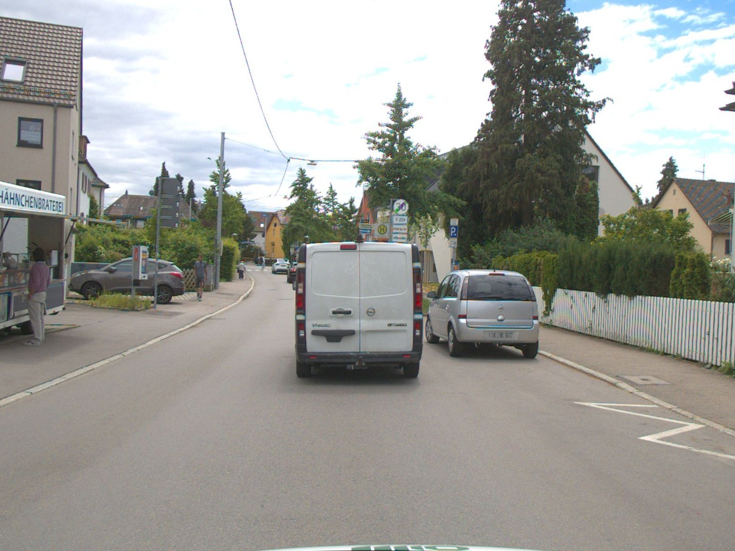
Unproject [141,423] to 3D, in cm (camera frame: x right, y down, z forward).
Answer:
(-232, 145, 765)

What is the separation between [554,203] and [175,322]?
1719 cm

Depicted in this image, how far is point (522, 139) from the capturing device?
110 feet

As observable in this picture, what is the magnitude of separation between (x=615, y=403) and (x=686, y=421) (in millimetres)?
1061

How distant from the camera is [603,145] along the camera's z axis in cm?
5557

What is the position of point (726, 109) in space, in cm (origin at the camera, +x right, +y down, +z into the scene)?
(1087, -477, 2232)

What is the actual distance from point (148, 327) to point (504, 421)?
42.8 ft

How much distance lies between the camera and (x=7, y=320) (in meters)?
12.9

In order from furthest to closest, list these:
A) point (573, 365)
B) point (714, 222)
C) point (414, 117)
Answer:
point (414, 117), point (714, 222), point (573, 365)

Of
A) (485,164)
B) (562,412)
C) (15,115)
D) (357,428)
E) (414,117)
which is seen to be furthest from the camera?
(15,115)

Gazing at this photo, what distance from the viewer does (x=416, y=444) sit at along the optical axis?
6.69 meters

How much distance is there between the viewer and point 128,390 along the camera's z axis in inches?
390

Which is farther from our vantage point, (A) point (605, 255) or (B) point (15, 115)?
(B) point (15, 115)

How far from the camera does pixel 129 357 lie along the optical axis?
13369 mm

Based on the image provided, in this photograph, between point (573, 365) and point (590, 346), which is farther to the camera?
point (590, 346)

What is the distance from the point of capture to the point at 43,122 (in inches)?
1376

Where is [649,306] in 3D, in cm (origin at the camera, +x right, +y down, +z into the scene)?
(578, 61, 1514)

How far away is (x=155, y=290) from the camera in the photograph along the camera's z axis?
1150 inches

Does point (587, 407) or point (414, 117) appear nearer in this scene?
point (587, 407)

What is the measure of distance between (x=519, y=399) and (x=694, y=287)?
20.1 feet

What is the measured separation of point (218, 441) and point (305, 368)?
3.75 m

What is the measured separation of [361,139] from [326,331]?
66.0 feet

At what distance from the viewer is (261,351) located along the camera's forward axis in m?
14.5
